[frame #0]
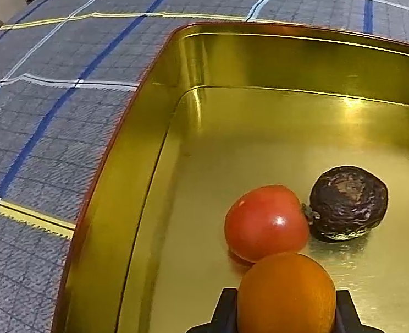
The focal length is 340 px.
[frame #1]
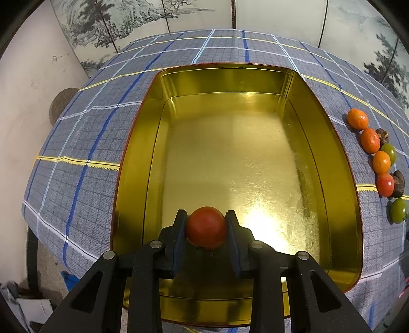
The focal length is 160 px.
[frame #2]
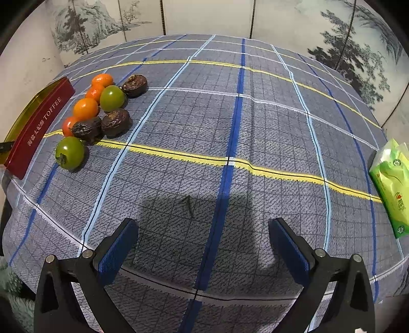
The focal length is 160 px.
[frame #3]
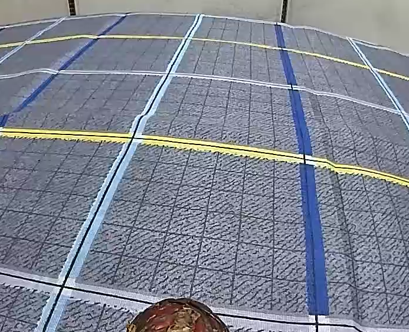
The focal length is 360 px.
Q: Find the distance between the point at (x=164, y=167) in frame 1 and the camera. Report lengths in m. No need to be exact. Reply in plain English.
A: Approximately 0.15 m.
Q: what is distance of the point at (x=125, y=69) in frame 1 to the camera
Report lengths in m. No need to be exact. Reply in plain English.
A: Approximately 0.28 m.
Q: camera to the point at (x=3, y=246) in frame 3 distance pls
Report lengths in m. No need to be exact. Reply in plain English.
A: Maybe 0.15 m.
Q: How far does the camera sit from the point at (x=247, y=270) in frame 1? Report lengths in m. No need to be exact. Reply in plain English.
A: Depth: 0.06 m.
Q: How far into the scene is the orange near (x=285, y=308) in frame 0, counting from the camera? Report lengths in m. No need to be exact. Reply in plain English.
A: 0.09 m.
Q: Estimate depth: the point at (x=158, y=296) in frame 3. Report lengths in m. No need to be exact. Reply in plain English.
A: Roughly 0.13 m from the viewpoint.
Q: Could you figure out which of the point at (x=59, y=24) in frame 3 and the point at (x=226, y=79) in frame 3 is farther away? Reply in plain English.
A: I think the point at (x=59, y=24) in frame 3.
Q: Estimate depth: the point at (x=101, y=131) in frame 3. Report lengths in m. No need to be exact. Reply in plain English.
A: It's 0.23 m away.
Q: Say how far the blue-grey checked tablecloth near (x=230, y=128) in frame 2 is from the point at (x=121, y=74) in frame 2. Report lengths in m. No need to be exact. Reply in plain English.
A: Straight line: 0.26 m.
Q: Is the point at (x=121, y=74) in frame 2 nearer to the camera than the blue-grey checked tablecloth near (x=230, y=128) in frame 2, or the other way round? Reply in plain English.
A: The blue-grey checked tablecloth near (x=230, y=128) in frame 2 sits closer.
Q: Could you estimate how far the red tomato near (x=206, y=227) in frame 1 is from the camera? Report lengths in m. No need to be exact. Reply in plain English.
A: Its depth is about 0.10 m.
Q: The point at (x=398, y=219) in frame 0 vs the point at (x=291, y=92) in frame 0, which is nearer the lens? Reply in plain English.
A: The nearer one is the point at (x=398, y=219) in frame 0.
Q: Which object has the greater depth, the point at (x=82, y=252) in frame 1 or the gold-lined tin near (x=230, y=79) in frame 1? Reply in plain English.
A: That would be the gold-lined tin near (x=230, y=79) in frame 1.
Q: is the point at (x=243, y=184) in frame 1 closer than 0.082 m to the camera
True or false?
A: False.
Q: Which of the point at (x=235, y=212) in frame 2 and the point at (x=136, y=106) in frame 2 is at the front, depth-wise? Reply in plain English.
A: It looks like the point at (x=235, y=212) in frame 2 is nearer.
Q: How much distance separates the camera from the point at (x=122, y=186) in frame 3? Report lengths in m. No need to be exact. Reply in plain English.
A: It's roughly 0.18 m from the lens.
